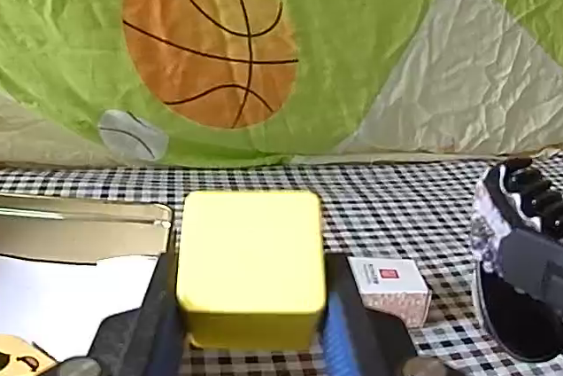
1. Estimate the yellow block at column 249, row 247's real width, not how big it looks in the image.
0.029 m
